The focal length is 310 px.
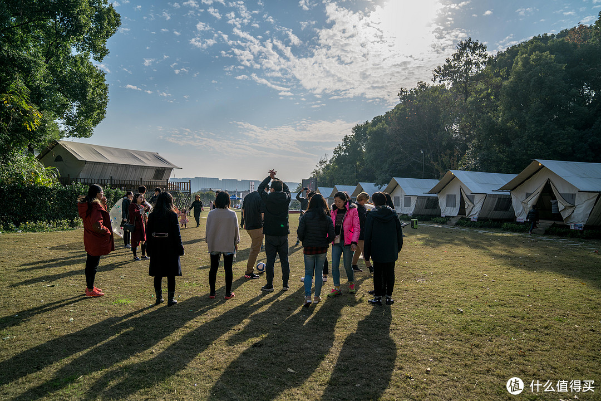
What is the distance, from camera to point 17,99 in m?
7.54

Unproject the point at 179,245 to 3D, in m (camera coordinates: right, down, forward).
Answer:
(-2.11, 0.79, 5.43)

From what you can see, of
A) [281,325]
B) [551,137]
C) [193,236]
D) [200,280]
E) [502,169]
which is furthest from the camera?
[502,169]

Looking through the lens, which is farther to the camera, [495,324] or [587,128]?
[587,128]

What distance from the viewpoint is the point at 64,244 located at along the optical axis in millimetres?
11758

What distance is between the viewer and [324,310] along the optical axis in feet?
18.0

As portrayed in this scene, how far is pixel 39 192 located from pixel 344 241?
17683 millimetres

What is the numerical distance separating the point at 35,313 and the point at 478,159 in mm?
36488

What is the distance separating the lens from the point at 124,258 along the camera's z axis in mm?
9547

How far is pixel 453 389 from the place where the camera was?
10.4 feet

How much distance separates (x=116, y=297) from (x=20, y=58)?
54.6 feet

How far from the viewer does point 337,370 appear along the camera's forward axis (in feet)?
11.6

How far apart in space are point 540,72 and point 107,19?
115 ft

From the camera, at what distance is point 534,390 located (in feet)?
10.5

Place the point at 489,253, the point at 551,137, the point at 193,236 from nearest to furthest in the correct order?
the point at 489,253 → the point at 193,236 → the point at 551,137

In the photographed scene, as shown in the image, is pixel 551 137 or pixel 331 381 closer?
pixel 331 381

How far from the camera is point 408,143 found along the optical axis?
47.9 m

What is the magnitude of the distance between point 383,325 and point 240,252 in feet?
25.1

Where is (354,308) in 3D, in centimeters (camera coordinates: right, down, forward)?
(97, 193, 558)

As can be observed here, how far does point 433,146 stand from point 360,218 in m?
44.8

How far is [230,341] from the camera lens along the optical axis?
418cm

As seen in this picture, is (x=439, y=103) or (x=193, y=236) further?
(x=439, y=103)

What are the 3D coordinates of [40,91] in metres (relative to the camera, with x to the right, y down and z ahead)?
(-14.43, -6.08, 17.36)
